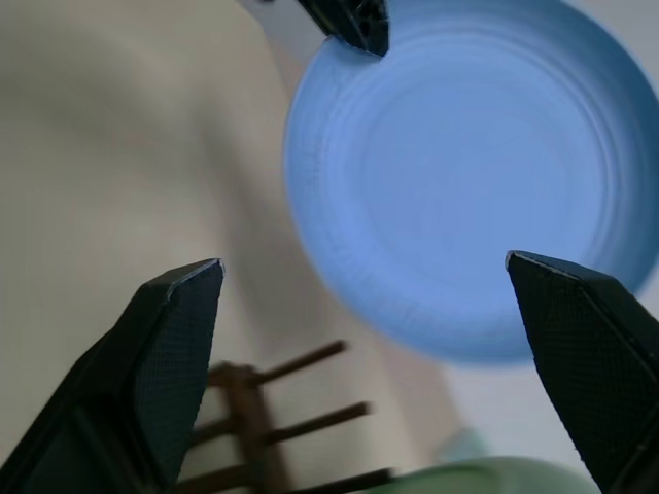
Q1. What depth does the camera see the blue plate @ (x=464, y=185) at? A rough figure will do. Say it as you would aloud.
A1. Nine inches.

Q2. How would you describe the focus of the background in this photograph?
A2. The background is noticeably blurred and out of focus.

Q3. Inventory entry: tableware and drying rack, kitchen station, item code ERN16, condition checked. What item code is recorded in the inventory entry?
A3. The recorded item code is ERN16.

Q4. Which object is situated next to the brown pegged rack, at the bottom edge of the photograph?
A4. A pale green rounded object

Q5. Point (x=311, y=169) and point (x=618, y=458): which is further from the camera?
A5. Point (x=311, y=169).

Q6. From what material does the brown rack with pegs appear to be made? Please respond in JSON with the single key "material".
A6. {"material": "wood"}

